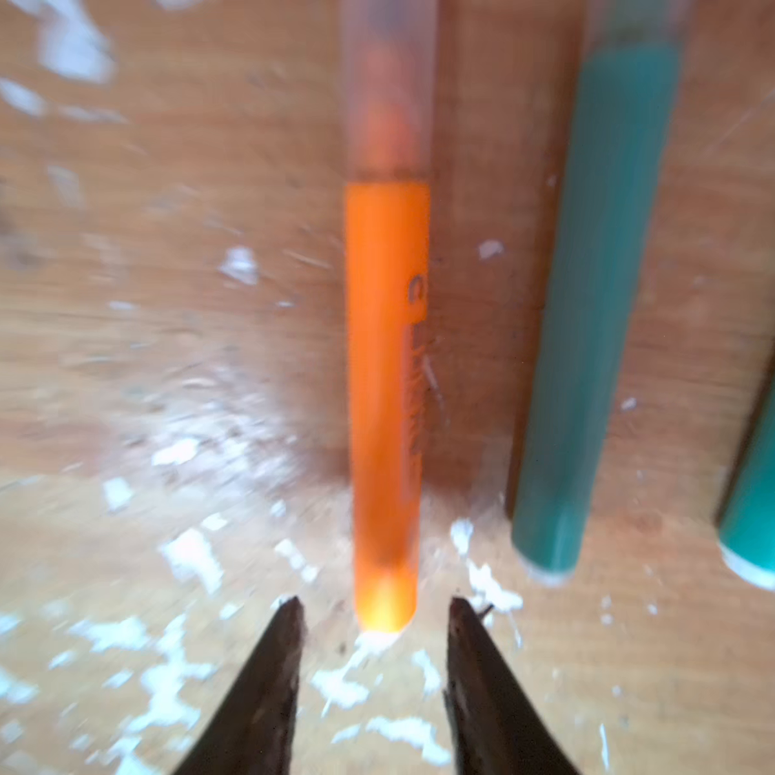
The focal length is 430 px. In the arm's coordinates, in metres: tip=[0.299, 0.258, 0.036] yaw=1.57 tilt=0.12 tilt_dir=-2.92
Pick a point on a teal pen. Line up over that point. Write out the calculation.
Teal pen: pixel (631, 41)
Spot straight below the gripper: (370, 609)
Offset right in the picture ≈ 0.041 m
Offset up in the picture ≈ 0.102 m
Picture right, in the arm's axes = (cos(yaw), sin(yaw)) = (cos(1.57), sin(1.57)) = (0.001, 1.000)
Picture up, in the arm's axes = (-sin(yaw), cos(yaw)) = (-1.000, 0.001)
Move = offset right * picture right + offset up * picture up = 0.041 * (0.001, 1.000) + 0.102 * (-1.000, 0.001) = (-0.102, 0.041) m
New position = tip + move = (0.299, 0.258) + (-0.102, 0.041) = (0.197, 0.299) m
Length of the move = sqrt((-0.102)^2 + 0.041^2) = 0.110 m
Already lined up (within 0.02 m)? 0.110 >= 0.02, so no
